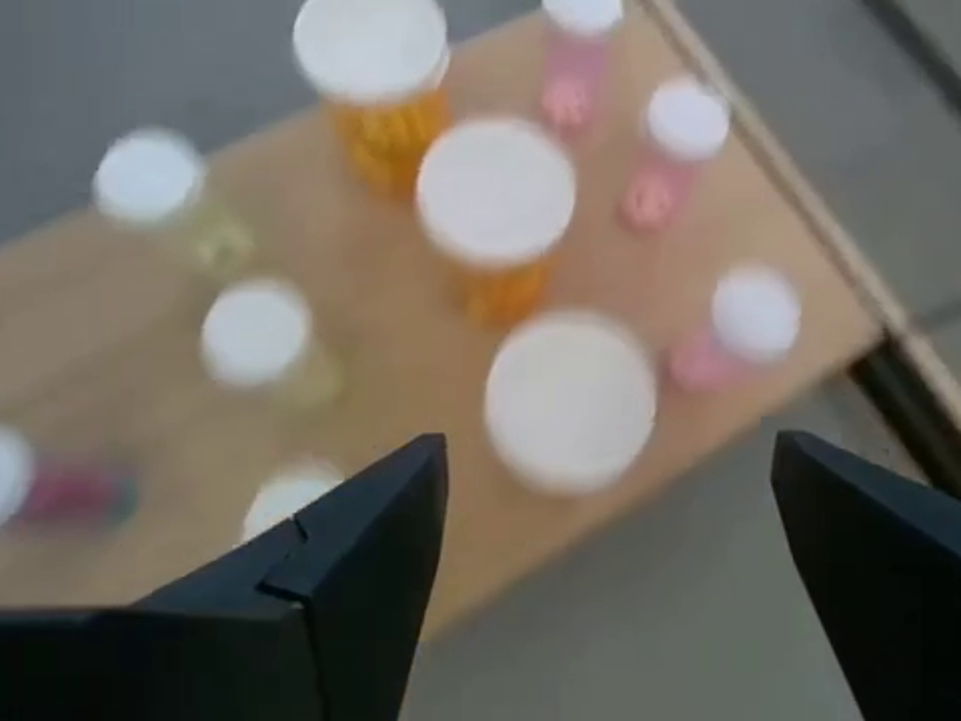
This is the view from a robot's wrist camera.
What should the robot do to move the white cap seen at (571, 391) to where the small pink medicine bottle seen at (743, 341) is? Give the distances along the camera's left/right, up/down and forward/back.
right 4.9 cm, up 1.4 cm, forward 1.1 cm
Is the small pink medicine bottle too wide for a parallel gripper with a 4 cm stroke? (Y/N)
N
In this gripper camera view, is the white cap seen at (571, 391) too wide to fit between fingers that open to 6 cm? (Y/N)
N
